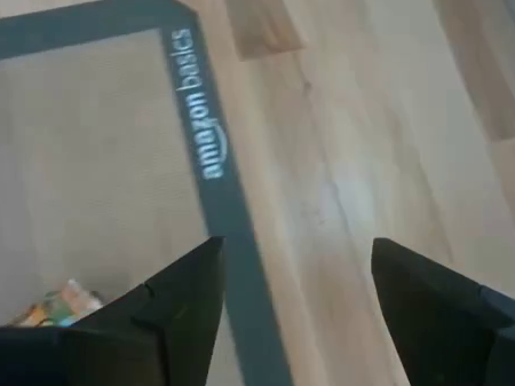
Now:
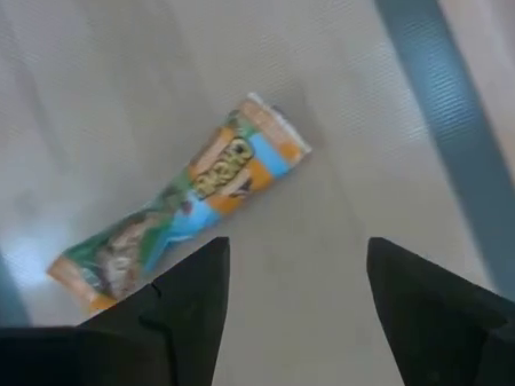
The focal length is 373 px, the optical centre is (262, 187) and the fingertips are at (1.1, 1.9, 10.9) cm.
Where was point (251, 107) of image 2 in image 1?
[69, 291]
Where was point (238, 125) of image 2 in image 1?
[51, 307]
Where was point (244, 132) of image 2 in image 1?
[54, 315]
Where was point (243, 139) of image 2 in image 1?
[51, 321]
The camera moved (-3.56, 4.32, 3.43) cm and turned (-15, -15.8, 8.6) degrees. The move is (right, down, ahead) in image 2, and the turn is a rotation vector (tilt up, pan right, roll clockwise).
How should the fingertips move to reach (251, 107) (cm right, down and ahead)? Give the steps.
Same point in image 1: (69, 291)
Lens distortion: small
With the camera's turn undone = (69, 291) rotated by (15, 15.8, -8.6) degrees = (199, 203)
Shift in y = 203 - 107 = 96 px
Pixels from centre = 203 - 187 = 16 px
Depth = (focal length * move down - pixels from centre * move ahead) / shift = (373 * 4.32 - 16 * 3.43) / 96 = (1611.36 - 54.88) / 96 = 1556.48 / 96 = 16.2 cm
Right of the camera = (x - centre x) * depth / focal length = (251 - 262) * 16.2 / 373 = -0.5 cm
Down from the camera = (y - centre y) * depth / focal length = (107 - 187) * 16.2 / 373 = -3.5 cm
Offset = (right, down, depth) - fingertips = (-0.5, -3.5, 16.2) - (1.1, 1.9, 10.9) = (-1.6, -5.4, 5.3) cm
Would closing now pinch that exact spot? no
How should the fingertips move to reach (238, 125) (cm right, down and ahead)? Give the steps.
Same point in image 1: (51, 307)
Lens distortion: small
With the camera's turn undone = (51, 307) rotated by (15, 15.8, -8.6) degrees = (188, 217)
Shift in y = 217 - 125 = 92 px
Pixels from centre = 217 - 187 = 30 px
Depth = (focal length * move down - pixels from centre * move ahead) / shift = (373 * 4.32 - 30 * 3.43) / 92 = (1611.36 - 102.9) / 92 = 1508.46 / 92 = 16.4 cm
Right of the camera = (x - centre x) * depth / focal length = (238 - 262) * 16.4 / 373 = -1.1 cm
Down from the camera = (y - centre y) * depth / focal length = (125 - 187) * 16.4 / 373 = -2.7 cm
Offset = (right, down, depth) - fingertips = (-1.1, -2.7, 16.4) - (1.1, 1.9, 10.9) = (-2.2, -4.6, 5.5) cm
Would closing now pinch that exact spot? no
